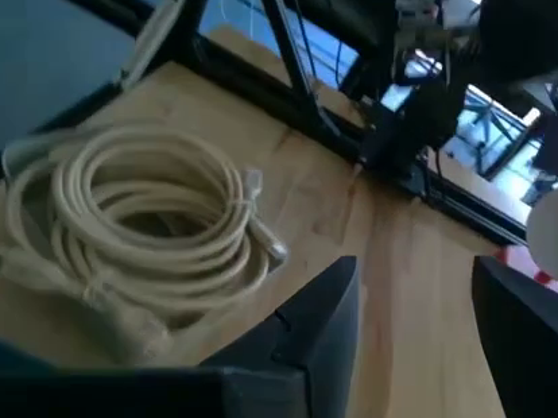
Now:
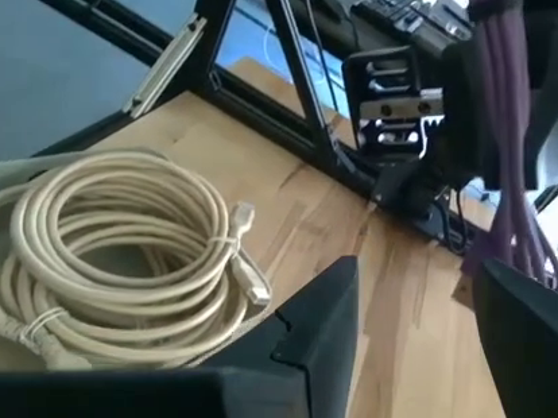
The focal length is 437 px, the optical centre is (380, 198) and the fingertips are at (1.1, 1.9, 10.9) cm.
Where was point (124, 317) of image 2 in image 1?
[165, 274]
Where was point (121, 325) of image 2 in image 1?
[165, 280]
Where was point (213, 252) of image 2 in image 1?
[233, 215]
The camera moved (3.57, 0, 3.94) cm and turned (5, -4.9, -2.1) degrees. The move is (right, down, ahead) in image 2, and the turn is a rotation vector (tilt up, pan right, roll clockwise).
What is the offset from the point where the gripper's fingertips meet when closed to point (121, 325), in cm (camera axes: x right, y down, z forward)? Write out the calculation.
Match in image 1: (165, 280)
Lens distortion: small
Without the rotation = (165, 280) rotated by (-5, 4.9, 2.1) degrees = (203, 309)
Parallax in x = 203 - 121 = 82 px
Pixels from centre = 203 - 380 = -177 px
Depth = (focal length * move right - pixels from centre * move ahead) / parallax = (437 * 3.57 - (-177) * 3.94) / 82 = (1560.09 - (-697.38)) / 82 = 2257.47 / 82 = 27.5 cm
Right of the camera: about -16.4 cm
Down from the camera: about 8.1 cm
From the fingertips = (right, down, depth) - fingertips = (-16.4, 8.1, 27.5) - (1.1, 1.9, 10.9) = (-17.5, 6.2, 16.6) cm
Between the fingers? no
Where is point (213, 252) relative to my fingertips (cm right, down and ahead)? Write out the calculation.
Match in image 1: (233, 215)
Lens distortion: small
Without the rotation = (233, 215) rotated by (-5, 4.9, 2.1) degrees = (272, 248)
Parallax in x = 272 - 213 = 59 px
Pixels from centre = 272 - 380 = -108 px
Depth = (focal length * move right - pixels from centre * move ahead) / parallax = (437 * 3.57 - (-108) * 3.94) / 59 = (1560.09 - (-425.52)) / 59 = 1985.61 / 59 = 33.7 cm
Right of the camera = (x - centre x) * depth / focal length = (213 - 380) * 33.7 / 437 = -12.9 cm
Down from the camera = (y - centre y) * depth / focal length = (252 - 198) * 33.7 / 437 = 4.2 cm
From the fingertips = (right, down, depth) - fingertips = (-12.9, 4.2, 33.7) - (1.1, 1.9, 10.9) = (-14.0, 2.3, 22.8) cm
Between the fingers? no
